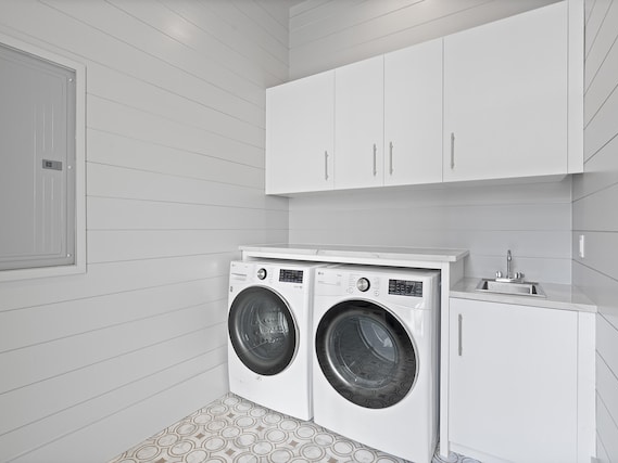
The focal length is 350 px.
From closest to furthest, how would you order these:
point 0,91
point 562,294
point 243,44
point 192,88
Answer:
point 0,91, point 562,294, point 192,88, point 243,44

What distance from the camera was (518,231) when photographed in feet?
6.80

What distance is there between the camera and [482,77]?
179 cm

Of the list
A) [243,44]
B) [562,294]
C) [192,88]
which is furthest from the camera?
[243,44]

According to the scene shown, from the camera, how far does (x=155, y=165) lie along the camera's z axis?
1.82m

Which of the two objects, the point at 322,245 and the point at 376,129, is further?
the point at 322,245

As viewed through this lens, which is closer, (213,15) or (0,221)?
(0,221)

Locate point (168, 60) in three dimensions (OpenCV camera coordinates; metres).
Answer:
(-0.77, -0.94, 1.89)

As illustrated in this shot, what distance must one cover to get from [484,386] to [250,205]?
1.74 m

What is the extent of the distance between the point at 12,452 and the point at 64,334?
1.47ft

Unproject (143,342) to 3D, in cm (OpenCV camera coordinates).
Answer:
(-85, 57, 178)

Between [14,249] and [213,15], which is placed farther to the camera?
[213,15]

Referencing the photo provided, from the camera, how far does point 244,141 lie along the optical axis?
7.89 ft

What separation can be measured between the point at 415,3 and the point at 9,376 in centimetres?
302

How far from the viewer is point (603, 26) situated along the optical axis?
49.1 inches

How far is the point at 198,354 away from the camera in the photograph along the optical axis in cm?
210

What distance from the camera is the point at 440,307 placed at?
1708mm

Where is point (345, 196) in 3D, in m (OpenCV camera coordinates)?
(0.28, -0.26, 2.66)

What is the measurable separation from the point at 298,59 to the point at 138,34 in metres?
1.45

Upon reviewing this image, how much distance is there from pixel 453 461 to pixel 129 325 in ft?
5.56

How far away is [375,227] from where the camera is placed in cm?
255

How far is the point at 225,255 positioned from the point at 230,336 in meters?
0.52

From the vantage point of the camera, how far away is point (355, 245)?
2595 mm
